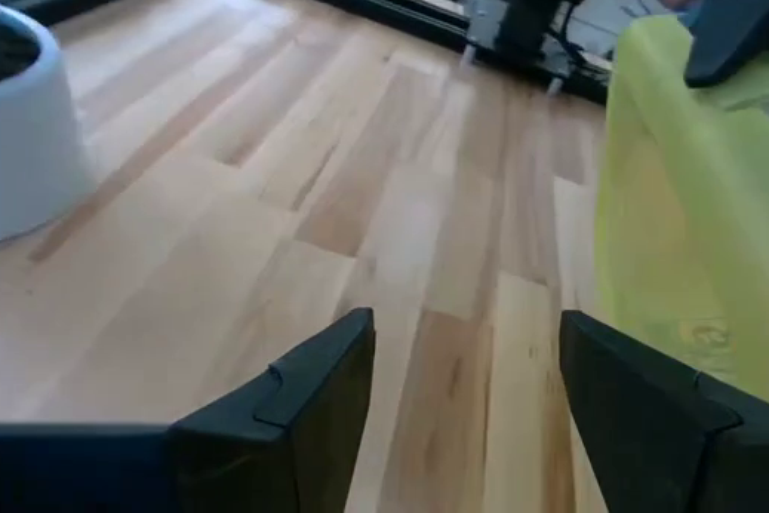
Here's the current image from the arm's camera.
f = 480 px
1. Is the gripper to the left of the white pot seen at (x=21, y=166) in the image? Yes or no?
No
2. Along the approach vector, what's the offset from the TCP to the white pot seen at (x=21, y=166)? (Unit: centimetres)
~11.0 cm
